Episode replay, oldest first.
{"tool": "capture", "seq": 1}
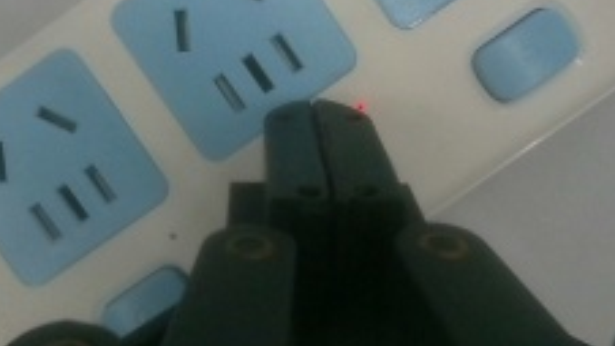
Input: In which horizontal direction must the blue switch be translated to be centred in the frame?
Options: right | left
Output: left
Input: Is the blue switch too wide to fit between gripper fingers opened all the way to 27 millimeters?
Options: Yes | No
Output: No
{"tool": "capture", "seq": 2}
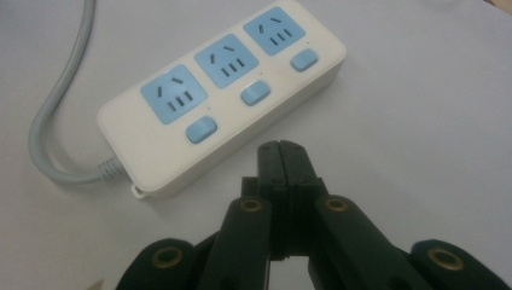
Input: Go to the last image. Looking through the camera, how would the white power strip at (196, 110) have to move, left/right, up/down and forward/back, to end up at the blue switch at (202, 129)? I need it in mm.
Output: 5 millimeters right, then 13 millimeters down, then 6 millimeters back
